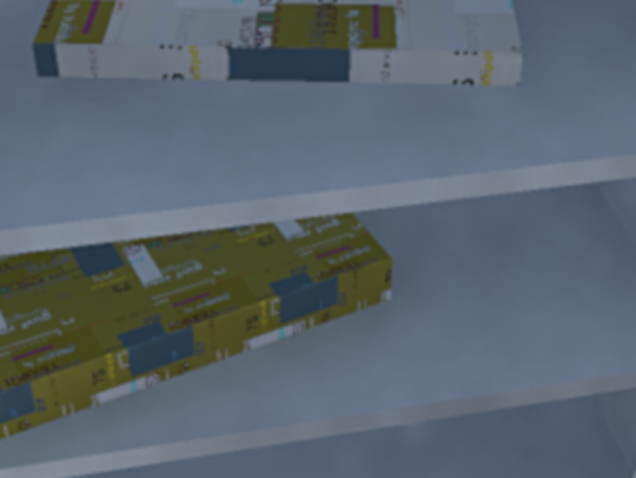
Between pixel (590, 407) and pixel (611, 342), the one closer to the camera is pixel (611, 342).
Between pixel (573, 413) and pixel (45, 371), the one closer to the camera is pixel (45, 371).
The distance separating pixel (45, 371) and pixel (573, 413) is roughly 34cm.
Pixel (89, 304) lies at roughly 55cm from the camera.
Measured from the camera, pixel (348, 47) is 51cm away.
